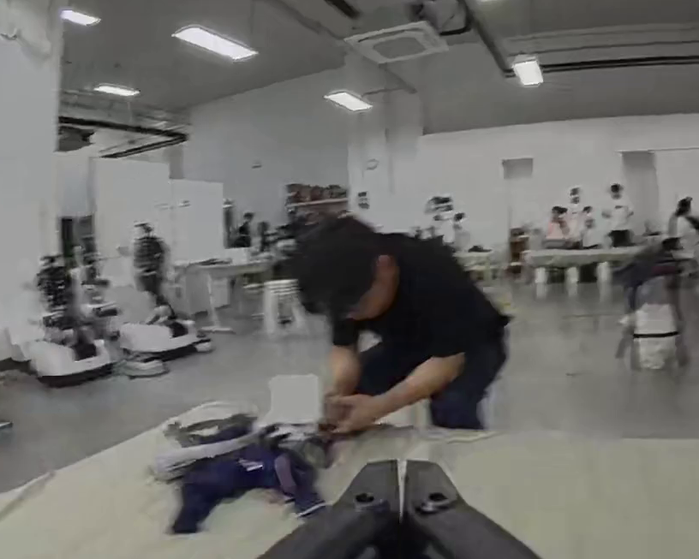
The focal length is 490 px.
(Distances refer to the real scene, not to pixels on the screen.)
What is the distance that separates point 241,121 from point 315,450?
9675 millimetres

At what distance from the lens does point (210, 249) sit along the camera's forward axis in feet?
19.462

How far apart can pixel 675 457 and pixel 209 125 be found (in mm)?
10556

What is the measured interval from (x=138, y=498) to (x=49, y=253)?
3.851 metres

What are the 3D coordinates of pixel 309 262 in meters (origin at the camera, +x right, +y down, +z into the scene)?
(-0.090, -0.038, 1.094)

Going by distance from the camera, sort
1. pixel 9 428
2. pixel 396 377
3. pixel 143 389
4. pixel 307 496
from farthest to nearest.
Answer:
1. pixel 143 389
2. pixel 9 428
3. pixel 396 377
4. pixel 307 496

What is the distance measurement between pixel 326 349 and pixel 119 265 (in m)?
2.046

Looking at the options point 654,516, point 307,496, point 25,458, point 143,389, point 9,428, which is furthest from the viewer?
point 143,389

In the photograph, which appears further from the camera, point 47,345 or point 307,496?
point 47,345

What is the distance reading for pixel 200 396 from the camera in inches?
119.47

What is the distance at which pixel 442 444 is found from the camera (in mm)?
1045

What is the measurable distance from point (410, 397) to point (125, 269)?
376.4 centimetres

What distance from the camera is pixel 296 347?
4.245 meters

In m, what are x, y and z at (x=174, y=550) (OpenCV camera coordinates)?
(-0.299, 0.445, 0.702)

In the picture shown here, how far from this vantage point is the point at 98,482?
0.937m

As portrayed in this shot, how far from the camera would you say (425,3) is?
16.852ft

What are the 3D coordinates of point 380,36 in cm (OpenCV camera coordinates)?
(32.4, -289.4, 533.6)

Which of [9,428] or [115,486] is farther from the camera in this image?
[9,428]

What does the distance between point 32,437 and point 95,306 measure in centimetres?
141.1

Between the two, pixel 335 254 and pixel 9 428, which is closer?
pixel 335 254

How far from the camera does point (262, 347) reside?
14.267ft

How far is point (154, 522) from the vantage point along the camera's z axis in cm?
78.4

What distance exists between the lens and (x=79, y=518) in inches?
30.71
